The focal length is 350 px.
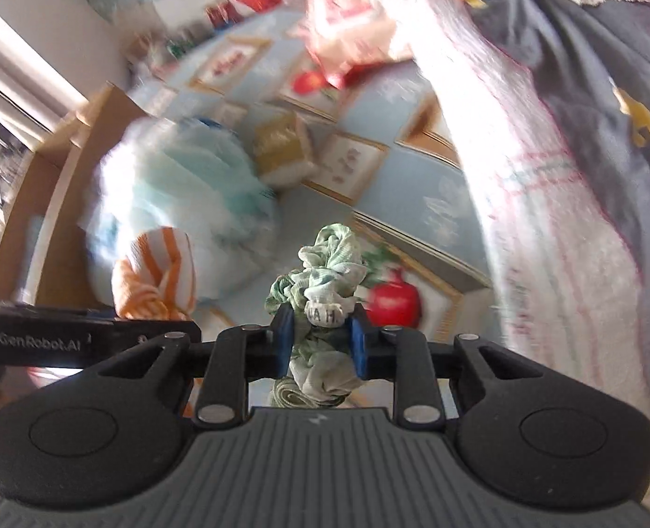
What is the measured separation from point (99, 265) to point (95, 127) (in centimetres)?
20.9

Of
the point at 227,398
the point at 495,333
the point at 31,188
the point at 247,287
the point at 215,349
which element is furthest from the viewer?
the point at 31,188

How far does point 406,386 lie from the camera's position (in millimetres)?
70

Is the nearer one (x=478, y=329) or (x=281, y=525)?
(x=281, y=525)

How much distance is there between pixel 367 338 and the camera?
101 mm

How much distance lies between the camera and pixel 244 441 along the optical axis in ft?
0.169

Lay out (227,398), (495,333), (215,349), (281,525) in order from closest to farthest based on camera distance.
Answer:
(281,525), (227,398), (215,349), (495,333)

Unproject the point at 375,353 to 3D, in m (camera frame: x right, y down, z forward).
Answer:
(0.014, 0.025, 0.095)

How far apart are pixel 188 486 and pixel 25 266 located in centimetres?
62.1

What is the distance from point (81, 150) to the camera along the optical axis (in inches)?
13.62

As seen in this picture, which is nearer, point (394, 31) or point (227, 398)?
point (227, 398)

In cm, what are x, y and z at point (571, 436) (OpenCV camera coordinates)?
(4.4, 3.2, 4.5)

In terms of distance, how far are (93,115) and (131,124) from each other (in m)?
0.069

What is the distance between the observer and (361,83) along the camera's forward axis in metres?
0.353

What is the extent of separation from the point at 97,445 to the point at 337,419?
44 mm

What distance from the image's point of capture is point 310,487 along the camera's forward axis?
0.139ft

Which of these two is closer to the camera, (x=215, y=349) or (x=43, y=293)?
(x=215, y=349)

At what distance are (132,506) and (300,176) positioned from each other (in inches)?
12.54

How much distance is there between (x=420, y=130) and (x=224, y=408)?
30.8cm

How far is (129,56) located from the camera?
1643 millimetres

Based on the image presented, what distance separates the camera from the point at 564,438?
45 millimetres

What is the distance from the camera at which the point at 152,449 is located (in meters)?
0.046

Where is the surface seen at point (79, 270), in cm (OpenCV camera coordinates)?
(-28.4, 1.3, 33.0)
